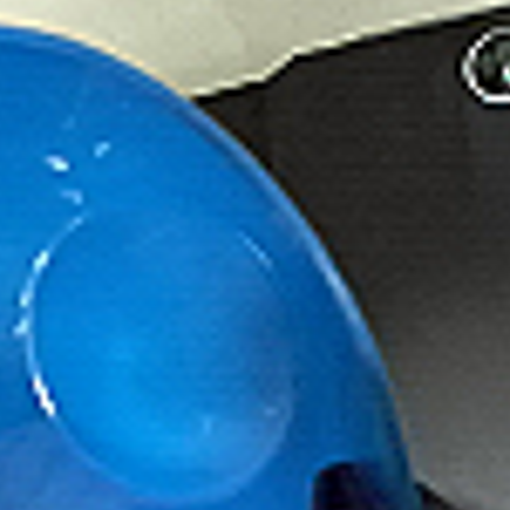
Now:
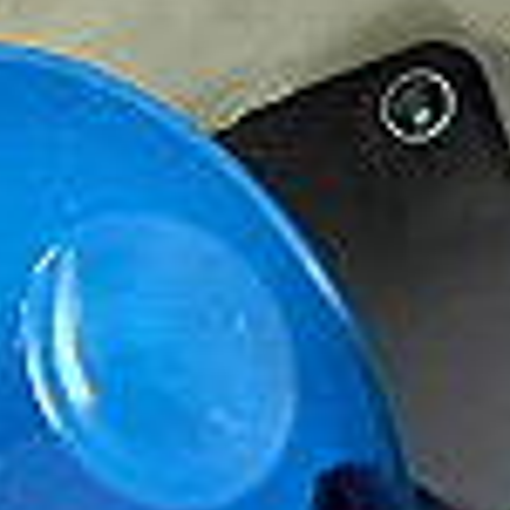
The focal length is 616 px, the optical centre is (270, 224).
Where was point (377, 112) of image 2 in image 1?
[459, 67]
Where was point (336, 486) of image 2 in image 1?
on the gripper
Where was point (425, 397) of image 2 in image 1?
[476, 391]
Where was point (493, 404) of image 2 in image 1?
out of view
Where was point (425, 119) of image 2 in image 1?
out of view
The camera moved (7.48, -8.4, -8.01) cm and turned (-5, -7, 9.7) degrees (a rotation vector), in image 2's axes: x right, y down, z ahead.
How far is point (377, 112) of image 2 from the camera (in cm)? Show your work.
In image 1: (459, 67)
Lens distortion: small
With the camera's turn undone = (459, 67) rotated by (5, 7, -9.7) degrees = (515, -39)
Parallax in y = -39 - 112 = -151 px
Pixels from centre = -39 - 224 = -263 px
Depth = (focal length * move down - pixels from centre * move ahead) / parallax = (616 * (-8.4) - (-263) * (-8.01)) / (-151) = (-5174.4 - 2106.63) / (-151) = -7281.03 / (-151) = 48.2 cm
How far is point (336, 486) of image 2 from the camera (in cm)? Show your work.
In image 1: it moves with the camera, so can't triangulate
Depth by eye ≈ 11.5 cm
